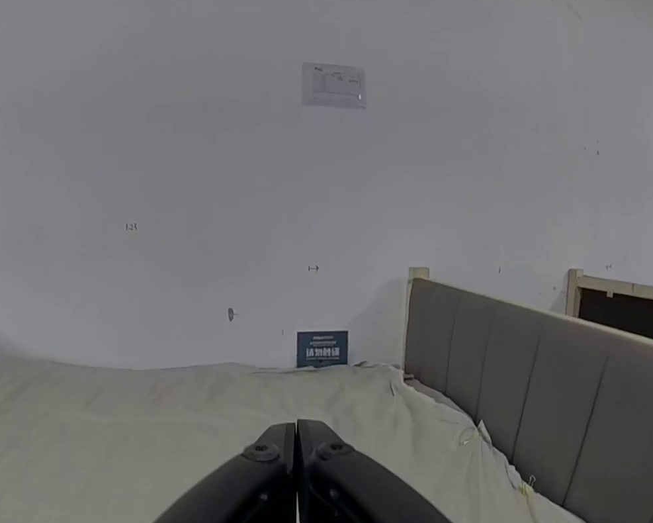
The distance from the camera to pixel (568, 516) is 0.40 metres.
Checking pixel (559, 131) against pixel (5, 159), the farther from the camera turns out to be pixel (559, 131).
From where the picture was taken, pixel (305, 335) is about 1.26 metres away.
Comparing pixel (425, 28) and pixel (13, 166), the more distant object is pixel (425, 28).
Measured from the camera, pixel (542, 186) is 1.43 metres away.
